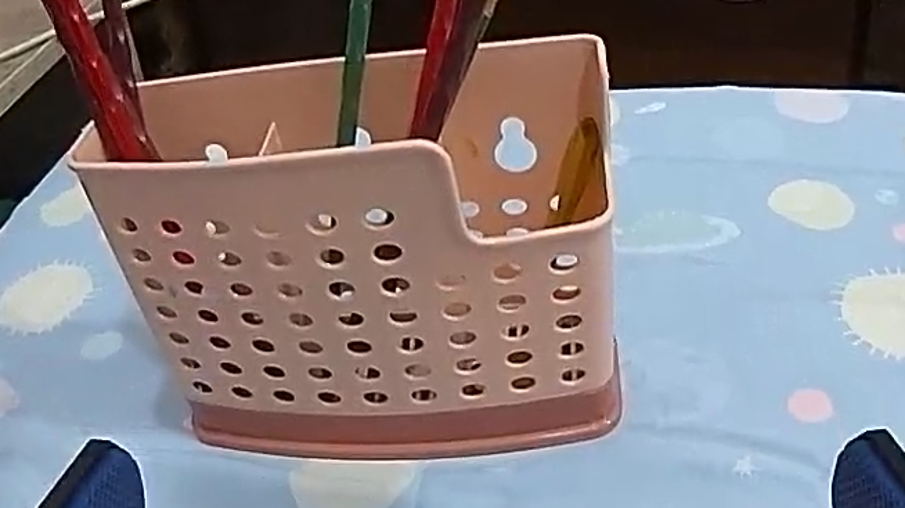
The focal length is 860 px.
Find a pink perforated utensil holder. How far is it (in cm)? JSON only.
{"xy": [381, 302], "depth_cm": 29.1}
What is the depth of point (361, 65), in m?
0.30
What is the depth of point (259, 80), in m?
0.31
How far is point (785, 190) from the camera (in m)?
0.45
